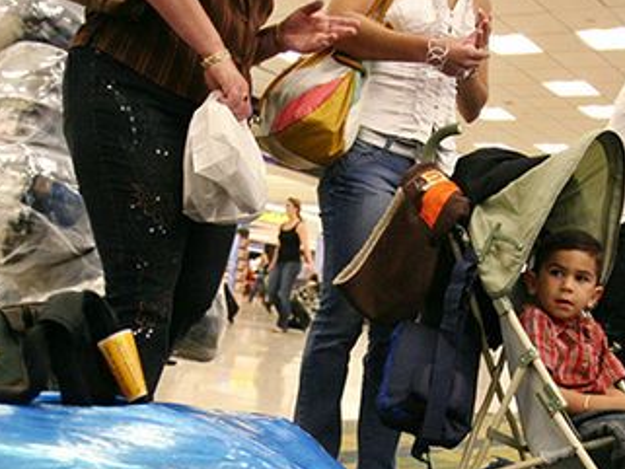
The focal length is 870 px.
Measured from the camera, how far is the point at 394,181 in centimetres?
193

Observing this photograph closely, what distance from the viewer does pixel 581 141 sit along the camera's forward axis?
1.74 meters

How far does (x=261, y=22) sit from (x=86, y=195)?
1.56 feet

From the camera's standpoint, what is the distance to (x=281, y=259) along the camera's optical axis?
10.4 m

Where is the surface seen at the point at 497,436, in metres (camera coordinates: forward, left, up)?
(1.93, -0.43, -0.47)

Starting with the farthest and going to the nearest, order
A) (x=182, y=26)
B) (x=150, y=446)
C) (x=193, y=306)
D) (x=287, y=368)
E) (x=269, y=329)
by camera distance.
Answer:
(x=269, y=329) > (x=287, y=368) > (x=193, y=306) > (x=182, y=26) > (x=150, y=446)

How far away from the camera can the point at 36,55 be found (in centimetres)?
300

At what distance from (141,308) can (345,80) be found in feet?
2.23

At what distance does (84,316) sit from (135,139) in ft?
1.96

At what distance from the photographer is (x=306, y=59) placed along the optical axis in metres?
1.79

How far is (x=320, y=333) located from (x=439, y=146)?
484 millimetres

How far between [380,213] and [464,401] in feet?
1.51

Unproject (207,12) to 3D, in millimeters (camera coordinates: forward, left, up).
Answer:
(1470, 166, 348)

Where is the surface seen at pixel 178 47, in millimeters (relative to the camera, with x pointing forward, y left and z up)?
(1420, 206, 284)

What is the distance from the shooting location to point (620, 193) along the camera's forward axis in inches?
74.9

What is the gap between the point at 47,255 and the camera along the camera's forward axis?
283cm

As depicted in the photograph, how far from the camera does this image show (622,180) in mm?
1892

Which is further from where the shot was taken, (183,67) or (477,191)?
(477,191)

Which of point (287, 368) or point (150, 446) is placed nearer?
point (150, 446)

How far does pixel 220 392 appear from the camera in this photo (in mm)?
4049

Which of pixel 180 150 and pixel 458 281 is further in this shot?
pixel 458 281

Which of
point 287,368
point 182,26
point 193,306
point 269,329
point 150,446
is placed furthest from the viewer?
point 269,329

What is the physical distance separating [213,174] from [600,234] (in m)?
0.98
